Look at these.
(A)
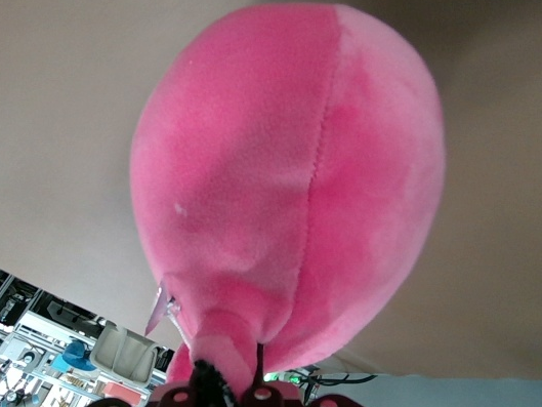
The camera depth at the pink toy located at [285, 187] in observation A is 15.5 centimetres.
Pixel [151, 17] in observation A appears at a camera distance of 36.9 centimetres.
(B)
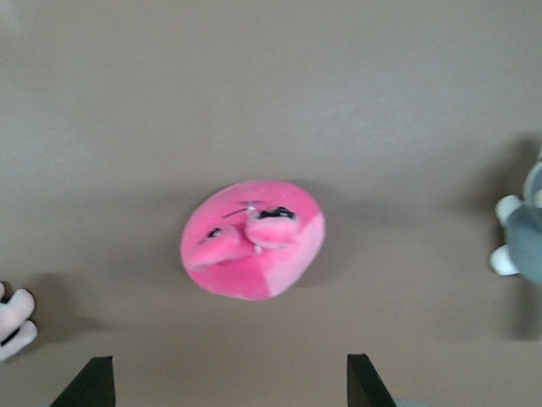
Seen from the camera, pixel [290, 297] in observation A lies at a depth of 15.1 centimetres.
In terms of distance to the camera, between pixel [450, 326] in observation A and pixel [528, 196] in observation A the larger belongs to pixel [450, 326] in observation A.
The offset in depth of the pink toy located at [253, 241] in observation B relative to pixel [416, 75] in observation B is -13.5 centimetres.
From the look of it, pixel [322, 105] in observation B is 55.2 centimetres from the camera.
